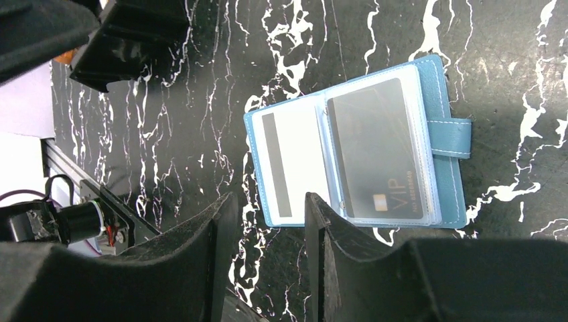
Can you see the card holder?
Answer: yes
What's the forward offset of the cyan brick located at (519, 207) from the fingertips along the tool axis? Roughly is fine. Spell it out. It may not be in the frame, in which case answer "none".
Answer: none
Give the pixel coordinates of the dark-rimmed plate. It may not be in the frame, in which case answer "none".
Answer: none
